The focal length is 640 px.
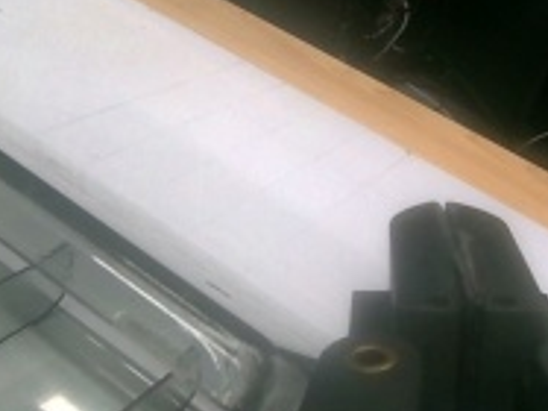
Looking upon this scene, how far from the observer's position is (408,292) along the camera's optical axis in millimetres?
83

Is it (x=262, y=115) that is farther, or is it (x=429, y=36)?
(x=429, y=36)

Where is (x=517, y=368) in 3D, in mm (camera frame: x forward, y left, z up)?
(75, -30, -20)

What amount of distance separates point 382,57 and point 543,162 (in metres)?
0.57

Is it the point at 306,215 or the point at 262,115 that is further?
the point at 262,115

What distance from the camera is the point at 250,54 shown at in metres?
0.46

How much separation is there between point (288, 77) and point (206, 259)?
21.3 cm

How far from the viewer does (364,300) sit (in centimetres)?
9.0

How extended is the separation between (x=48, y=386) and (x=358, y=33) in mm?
1756

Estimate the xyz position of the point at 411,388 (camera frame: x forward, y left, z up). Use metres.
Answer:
(0.065, -0.015, -0.019)

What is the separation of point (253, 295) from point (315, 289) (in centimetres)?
2.5

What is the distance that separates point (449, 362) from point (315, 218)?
8.44 inches

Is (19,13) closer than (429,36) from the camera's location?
Yes

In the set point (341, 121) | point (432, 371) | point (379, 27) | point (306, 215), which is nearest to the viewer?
point (432, 371)

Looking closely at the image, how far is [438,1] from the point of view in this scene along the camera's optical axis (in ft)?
6.08

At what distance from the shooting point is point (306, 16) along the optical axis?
1615mm

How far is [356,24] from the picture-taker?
1816 mm

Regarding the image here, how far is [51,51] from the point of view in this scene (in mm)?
372

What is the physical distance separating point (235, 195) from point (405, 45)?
5.716ft

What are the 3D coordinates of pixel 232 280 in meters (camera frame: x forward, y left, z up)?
(0.254, 0.015, -0.029)

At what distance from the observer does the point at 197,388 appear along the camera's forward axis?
0.21m

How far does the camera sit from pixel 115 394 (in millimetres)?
205

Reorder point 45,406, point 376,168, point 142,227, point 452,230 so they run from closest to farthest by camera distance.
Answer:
1. point 452,230
2. point 45,406
3. point 142,227
4. point 376,168
